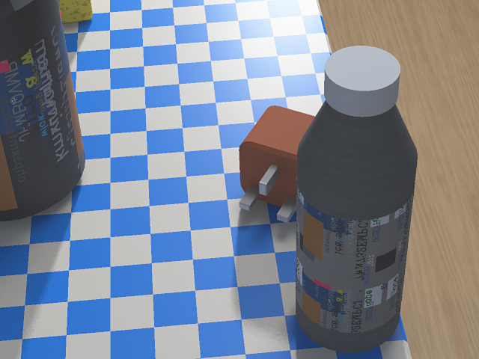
Does the bottle seen at [354, 205] sit beyond the 100 centimetres mark from the camera? Return a boolean. False
Compute the norm of the vector from the bottle seen at [354, 205] to point [15, 295]. Measure in cm. 19.5 centimetres
Depth of point [40, 327] from the viewer? Measure in cm. 52.2 centimetres
